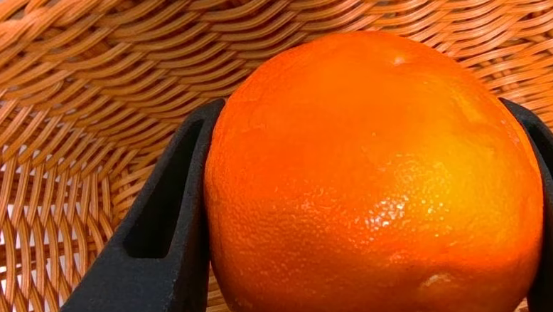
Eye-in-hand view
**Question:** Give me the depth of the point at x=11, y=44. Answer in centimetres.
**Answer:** Roughly 14 centimetres from the viewpoint.

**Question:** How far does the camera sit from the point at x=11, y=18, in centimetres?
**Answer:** 13 centimetres from the camera.

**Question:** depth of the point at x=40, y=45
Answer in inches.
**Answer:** It's 5 inches away.

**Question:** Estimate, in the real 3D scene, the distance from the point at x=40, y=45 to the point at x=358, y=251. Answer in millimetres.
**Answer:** Just about 116 millimetres.

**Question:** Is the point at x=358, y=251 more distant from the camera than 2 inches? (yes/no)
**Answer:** yes

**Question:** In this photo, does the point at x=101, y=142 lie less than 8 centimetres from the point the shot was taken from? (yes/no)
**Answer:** no

